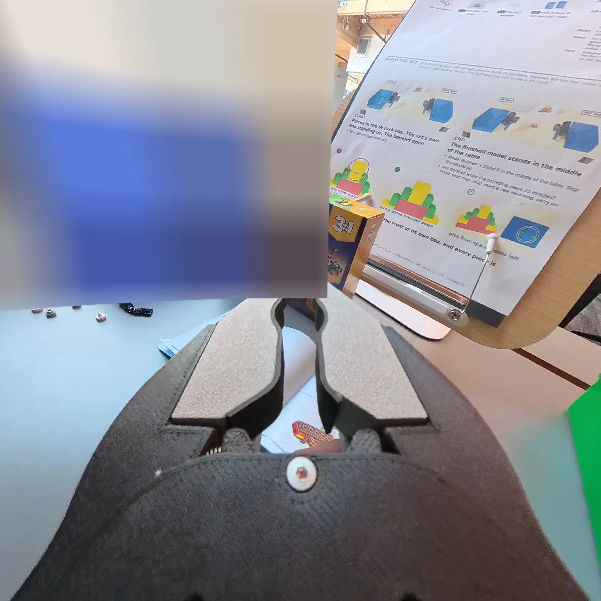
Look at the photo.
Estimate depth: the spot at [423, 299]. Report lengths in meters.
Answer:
0.270 m
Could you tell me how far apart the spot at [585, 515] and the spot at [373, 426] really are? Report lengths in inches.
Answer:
10.8 in
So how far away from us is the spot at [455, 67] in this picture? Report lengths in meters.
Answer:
0.294 m
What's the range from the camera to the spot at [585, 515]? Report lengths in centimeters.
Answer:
19.4 cm
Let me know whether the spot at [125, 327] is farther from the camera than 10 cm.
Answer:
Yes
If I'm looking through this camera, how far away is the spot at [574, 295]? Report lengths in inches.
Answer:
9.2 in
